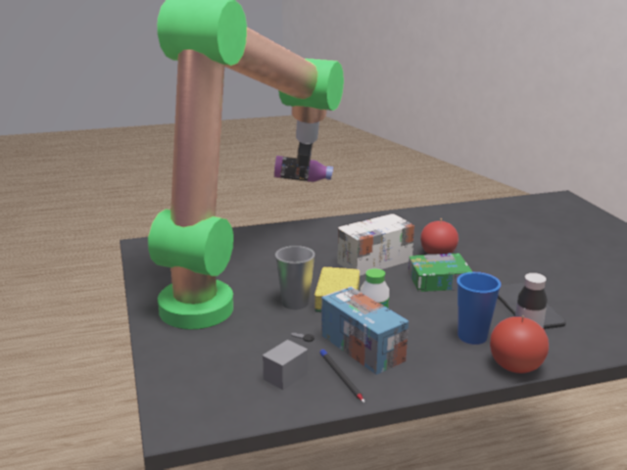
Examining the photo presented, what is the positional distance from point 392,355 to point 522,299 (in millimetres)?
226

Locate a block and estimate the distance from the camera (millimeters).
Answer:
(285, 364), 994 millimeters

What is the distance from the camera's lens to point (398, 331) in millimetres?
1037

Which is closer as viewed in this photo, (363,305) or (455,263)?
(363,305)

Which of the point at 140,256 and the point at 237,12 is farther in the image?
the point at 140,256

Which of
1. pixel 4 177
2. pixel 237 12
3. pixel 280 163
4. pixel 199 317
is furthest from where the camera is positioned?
pixel 4 177

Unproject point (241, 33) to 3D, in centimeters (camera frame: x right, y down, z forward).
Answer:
(-11.2, -31.4, 109.4)

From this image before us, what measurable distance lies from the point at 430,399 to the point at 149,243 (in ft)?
1.645

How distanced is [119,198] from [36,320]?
4.403 feet

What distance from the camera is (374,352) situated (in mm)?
1029

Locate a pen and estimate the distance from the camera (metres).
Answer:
[342, 375], 1.025 metres

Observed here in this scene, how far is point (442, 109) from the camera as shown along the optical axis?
454.5 cm

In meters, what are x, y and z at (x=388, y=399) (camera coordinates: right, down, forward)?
(0.106, 0.231, 0.989)

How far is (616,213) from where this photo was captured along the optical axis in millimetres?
3632

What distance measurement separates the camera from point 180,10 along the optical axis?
1.050 m

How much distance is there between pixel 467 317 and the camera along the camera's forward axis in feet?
3.603

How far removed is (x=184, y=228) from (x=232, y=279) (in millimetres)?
232

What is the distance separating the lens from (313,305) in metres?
1.231

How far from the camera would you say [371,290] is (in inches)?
44.06
